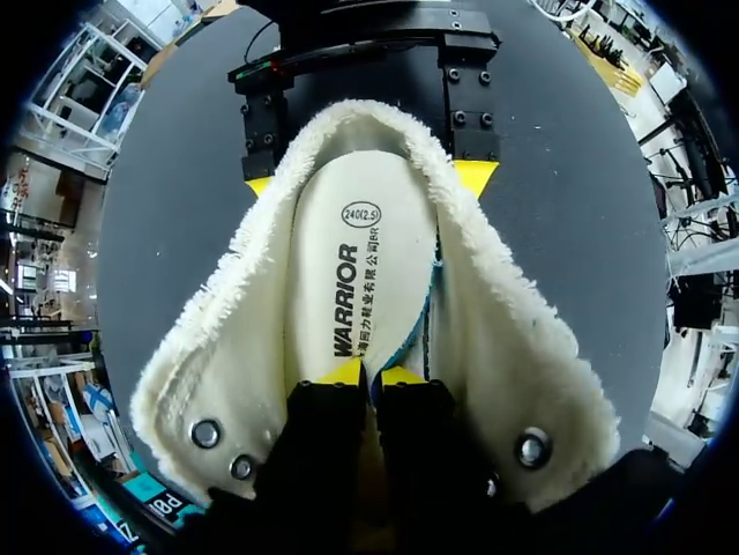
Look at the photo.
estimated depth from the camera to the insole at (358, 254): 10.4 cm
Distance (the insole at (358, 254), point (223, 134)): 16.1 cm
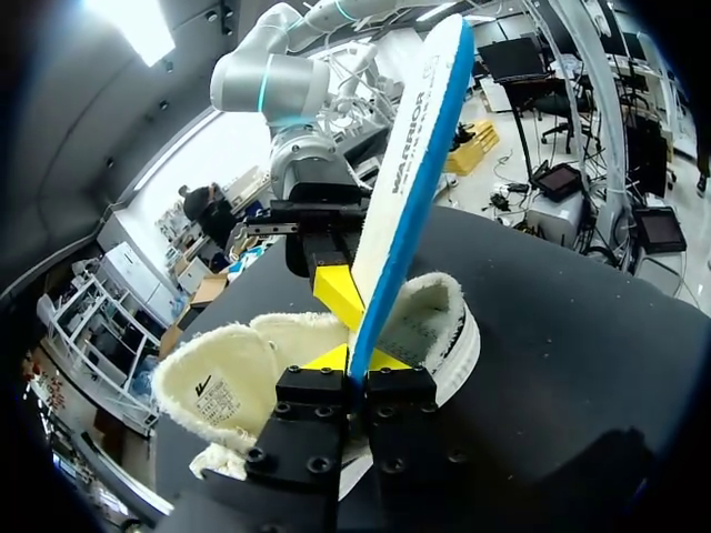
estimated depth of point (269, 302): 36.5 cm
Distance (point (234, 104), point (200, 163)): 457.4 cm
